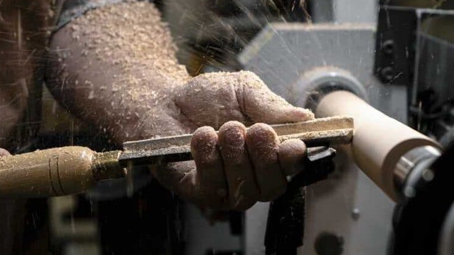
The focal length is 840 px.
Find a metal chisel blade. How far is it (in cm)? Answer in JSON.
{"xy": [285, 131], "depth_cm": 66.5}
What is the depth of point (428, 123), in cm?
88.1
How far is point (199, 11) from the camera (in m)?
0.868
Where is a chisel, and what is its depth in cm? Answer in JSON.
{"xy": [114, 165], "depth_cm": 66.1}
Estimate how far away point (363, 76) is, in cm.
79.8
